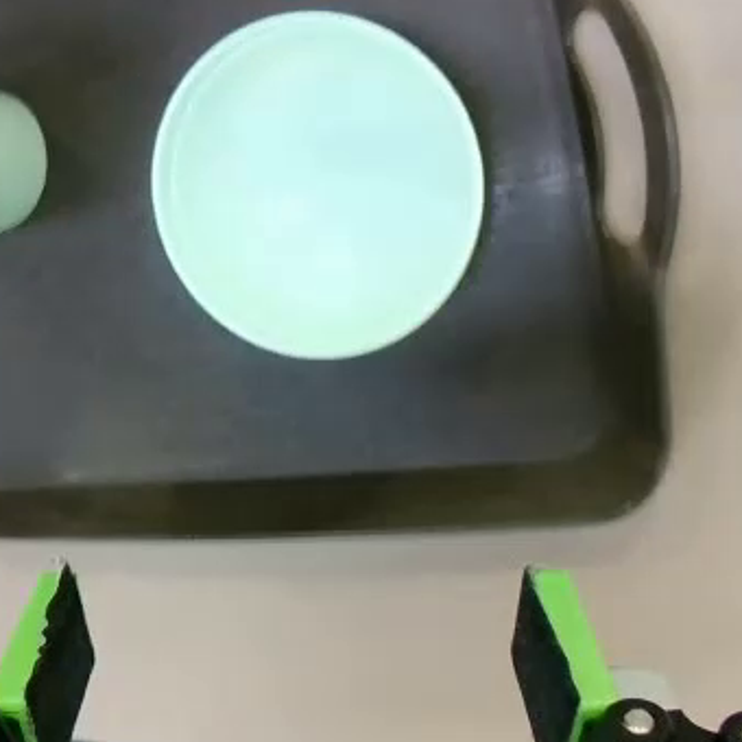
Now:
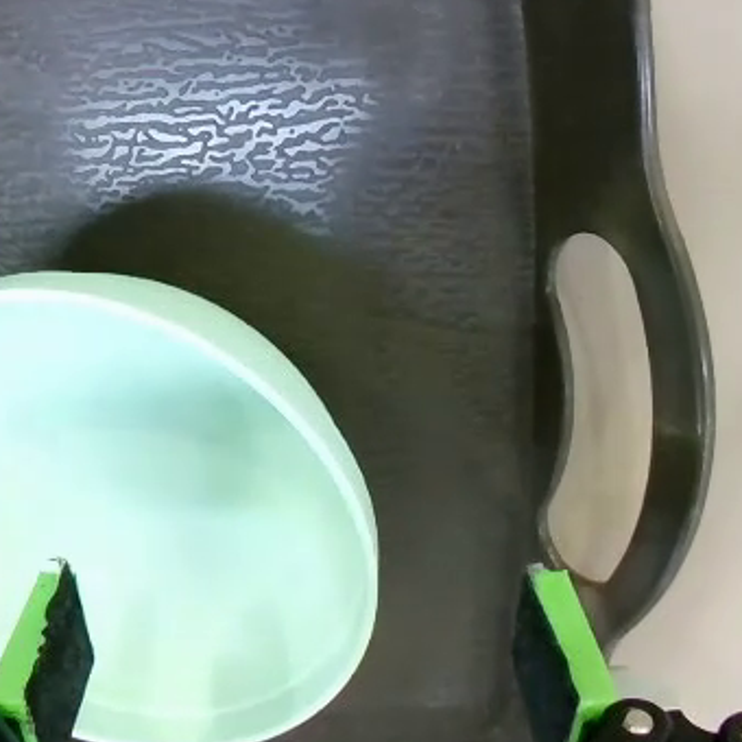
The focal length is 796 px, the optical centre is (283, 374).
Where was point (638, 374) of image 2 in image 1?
[633, 95]
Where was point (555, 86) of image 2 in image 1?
out of view
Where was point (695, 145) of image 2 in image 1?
out of view
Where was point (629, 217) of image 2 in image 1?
out of view
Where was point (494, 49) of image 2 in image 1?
out of view
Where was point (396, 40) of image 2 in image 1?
out of view
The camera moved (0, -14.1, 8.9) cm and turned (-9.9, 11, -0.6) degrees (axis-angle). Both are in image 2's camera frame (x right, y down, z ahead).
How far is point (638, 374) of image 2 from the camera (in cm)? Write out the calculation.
Match in image 1: (633, 95)
Lens distortion: too large to triangulate
Estimated depth ≈ 16.0 cm
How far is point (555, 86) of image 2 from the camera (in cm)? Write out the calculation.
Match in image 1: out of view, so can't triangulate
Estimated depth ≈ 14.4 cm
